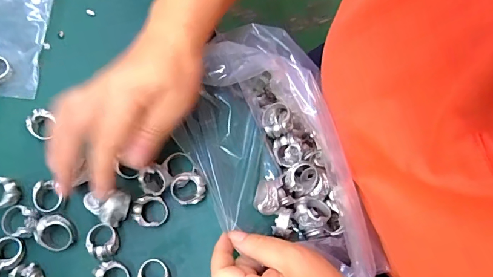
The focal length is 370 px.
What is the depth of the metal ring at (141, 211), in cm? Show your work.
Endpoints: (131, 211), (169, 211)
Actual size ≈ 3.2 cm
Size in pixels = 169 - 131 = 38 px
Distance from the camera = focal length * actual size / size in pixels = 370 * 3.2 / 38 = 31.2 cm
